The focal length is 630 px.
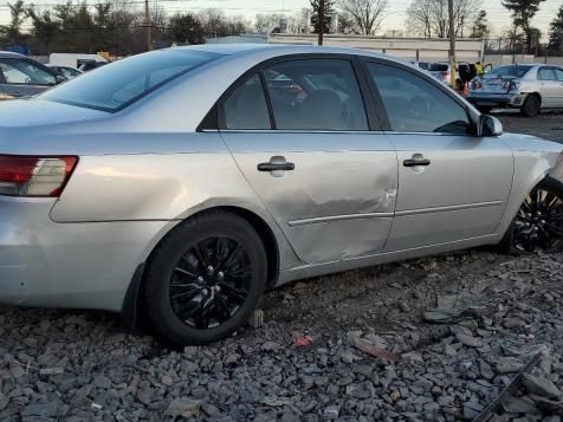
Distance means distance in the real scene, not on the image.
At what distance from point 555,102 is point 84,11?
56055 millimetres

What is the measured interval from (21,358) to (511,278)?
3.24m

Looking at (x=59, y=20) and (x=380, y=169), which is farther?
(x=59, y=20)

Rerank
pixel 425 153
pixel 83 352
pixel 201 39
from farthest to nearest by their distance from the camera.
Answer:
pixel 201 39 → pixel 425 153 → pixel 83 352

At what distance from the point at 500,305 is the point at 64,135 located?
111 inches

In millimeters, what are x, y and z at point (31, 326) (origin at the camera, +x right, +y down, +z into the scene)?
(-1367, 634, 3406)

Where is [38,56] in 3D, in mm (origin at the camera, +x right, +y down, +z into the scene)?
(-24395, -15550, 61890)

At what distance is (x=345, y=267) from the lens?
3860 millimetres

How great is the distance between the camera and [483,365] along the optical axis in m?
3.17

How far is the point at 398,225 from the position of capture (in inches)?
156

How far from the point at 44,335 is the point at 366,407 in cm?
173

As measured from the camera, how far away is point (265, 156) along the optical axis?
3.30 metres

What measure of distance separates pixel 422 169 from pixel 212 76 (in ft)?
4.89

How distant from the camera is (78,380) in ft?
9.62

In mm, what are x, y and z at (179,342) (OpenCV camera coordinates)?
(-523, 670, 3215)

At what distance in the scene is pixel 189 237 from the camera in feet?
10.1

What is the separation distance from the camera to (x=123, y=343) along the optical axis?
10.8ft

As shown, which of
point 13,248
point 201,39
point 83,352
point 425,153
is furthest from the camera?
point 201,39

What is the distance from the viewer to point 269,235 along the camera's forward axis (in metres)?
3.45

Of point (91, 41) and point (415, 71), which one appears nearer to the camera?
point (415, 71)

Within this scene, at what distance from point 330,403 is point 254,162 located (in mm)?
1236

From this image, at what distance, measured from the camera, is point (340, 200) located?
3608 mm

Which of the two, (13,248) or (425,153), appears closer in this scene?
(13,248)
